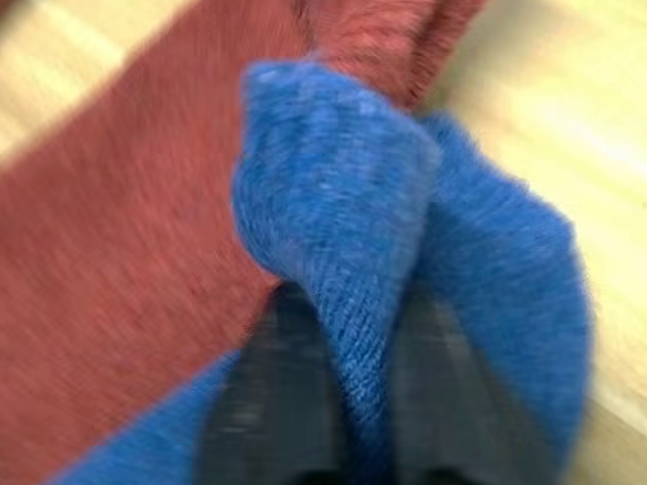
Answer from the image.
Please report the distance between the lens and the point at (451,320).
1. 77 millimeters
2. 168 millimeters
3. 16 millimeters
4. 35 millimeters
1

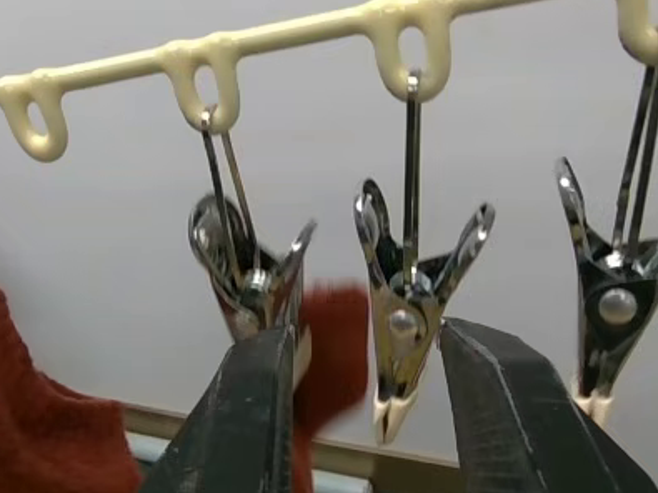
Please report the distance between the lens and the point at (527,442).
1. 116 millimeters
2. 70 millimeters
2

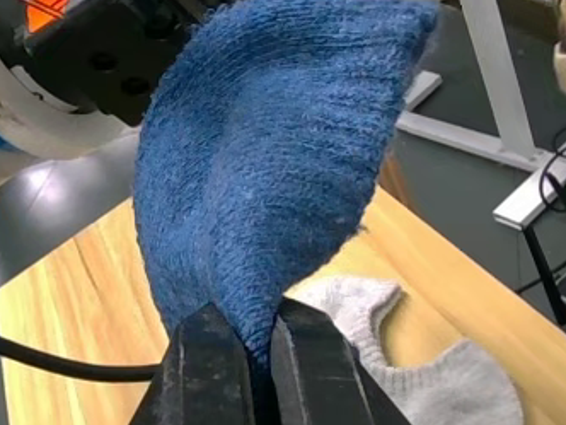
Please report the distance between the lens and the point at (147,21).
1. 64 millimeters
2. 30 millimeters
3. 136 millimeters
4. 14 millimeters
3

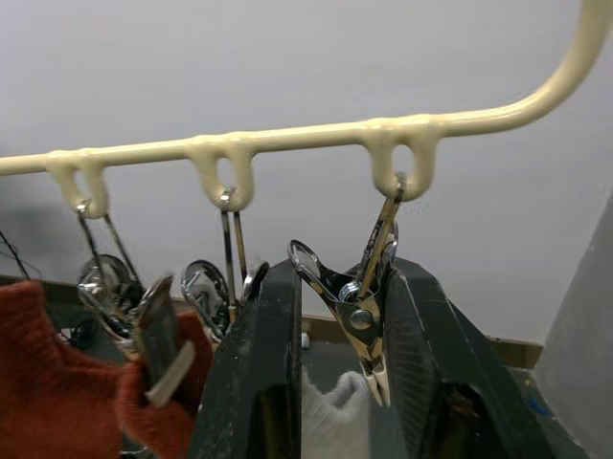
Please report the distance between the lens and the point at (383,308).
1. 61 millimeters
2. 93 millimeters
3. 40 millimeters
2

